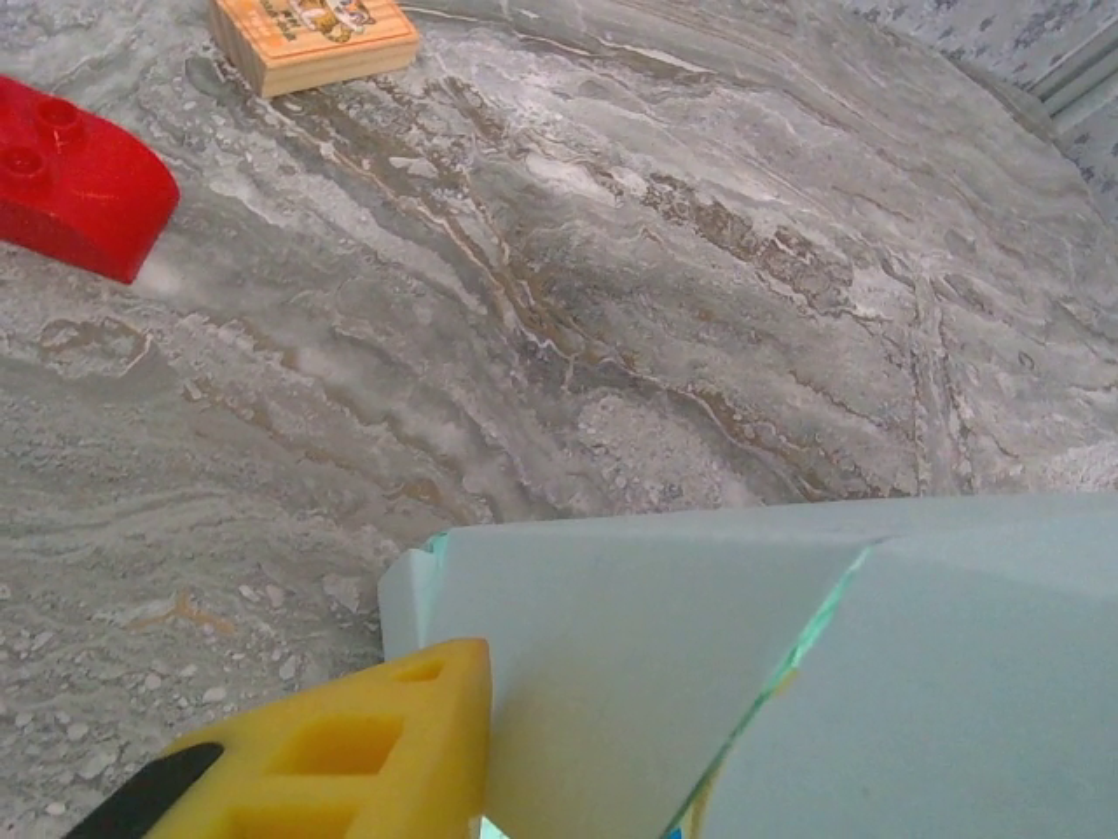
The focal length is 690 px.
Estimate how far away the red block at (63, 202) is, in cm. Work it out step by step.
Actual size: about 3.6 cm
Edge pixels: (43, 253), (99, 115)
Size in the image = sqrt((99 - 43)^2 + (253 - 115)^2) = 149 px
Depth = focal length * actual size / size in the image = 690 * 3.6 / 149 = 16.7 cm
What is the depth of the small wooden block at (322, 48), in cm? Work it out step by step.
Actual size: about 6.3 cm
Edge pixels: (224, 48), (416, 48)
Size in the image = 416 - 224 = 192 px
Depth = focal length * actual size / size in the image = 690 * 6.3 / 192 = 22.6 cm
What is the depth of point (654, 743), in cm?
7.1
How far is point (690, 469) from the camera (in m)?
0.239
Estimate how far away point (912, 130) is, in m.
0.440
